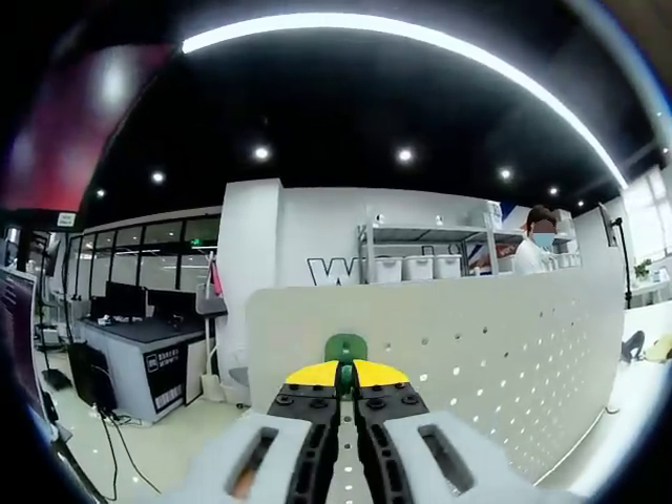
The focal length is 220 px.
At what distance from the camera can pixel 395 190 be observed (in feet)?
9.60

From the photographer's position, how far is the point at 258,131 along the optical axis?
2140 mm

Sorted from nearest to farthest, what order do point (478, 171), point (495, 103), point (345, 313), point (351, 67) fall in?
point (345, 313)
point (351, 67)
point (495, 103)
point (478, 171)

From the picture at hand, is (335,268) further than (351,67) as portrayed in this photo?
Yes

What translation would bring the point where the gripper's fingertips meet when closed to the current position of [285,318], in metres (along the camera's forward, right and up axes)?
(0.003, -0.032, 0.013)

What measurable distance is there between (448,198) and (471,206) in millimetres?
444

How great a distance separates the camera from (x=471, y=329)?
132 millimetres

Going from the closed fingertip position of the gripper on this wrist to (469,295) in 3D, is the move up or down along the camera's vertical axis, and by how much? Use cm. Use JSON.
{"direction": "up", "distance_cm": 2.3}

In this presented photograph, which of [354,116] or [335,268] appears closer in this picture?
[354,116]

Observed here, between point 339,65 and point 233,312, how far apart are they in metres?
2.67

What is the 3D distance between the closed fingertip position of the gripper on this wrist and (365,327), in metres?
0.02

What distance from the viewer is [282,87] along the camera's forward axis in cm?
162.7

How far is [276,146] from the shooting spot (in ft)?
7.83

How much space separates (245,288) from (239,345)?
2.090 ft

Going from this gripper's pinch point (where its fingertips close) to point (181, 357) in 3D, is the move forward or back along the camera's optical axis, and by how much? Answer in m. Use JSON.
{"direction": "forward", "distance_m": 1.368}

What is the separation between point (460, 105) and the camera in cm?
172.3

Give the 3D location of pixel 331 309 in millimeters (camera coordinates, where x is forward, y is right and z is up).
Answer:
(130, -6, -31)

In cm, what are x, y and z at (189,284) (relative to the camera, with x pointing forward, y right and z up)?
(280.1, -232.2, -41.2)

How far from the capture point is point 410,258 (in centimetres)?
209.5

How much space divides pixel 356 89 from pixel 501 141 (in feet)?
6.59

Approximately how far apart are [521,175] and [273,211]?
3.87 m

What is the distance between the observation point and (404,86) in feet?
5.32

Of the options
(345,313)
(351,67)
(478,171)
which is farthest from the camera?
(478,171)

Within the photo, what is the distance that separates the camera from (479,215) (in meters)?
2.43

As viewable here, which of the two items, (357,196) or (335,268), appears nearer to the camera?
(335,268)

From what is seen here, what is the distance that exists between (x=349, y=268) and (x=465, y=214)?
6.460ft

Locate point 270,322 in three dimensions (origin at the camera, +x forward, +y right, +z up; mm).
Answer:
(127, -43, -40)
